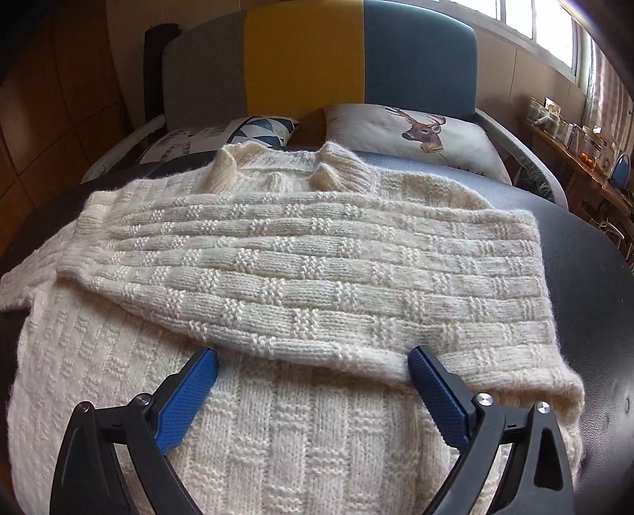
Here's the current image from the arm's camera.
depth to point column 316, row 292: 4.8 in.
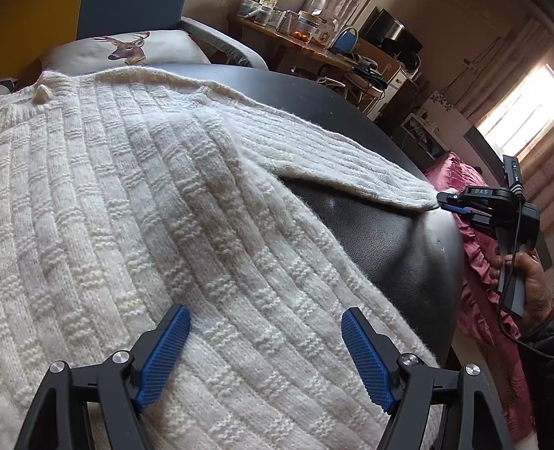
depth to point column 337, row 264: 6.7 in.
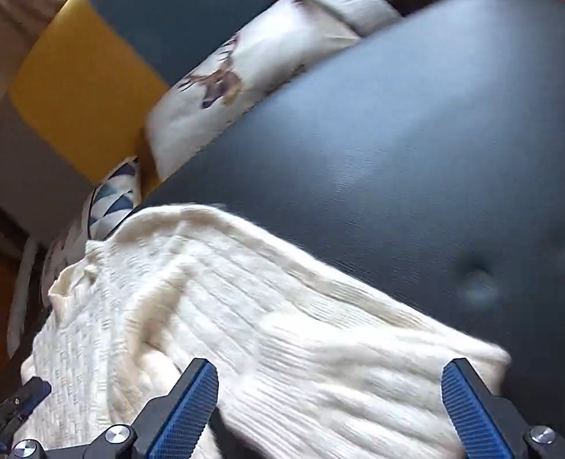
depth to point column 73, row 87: 30.6 in.
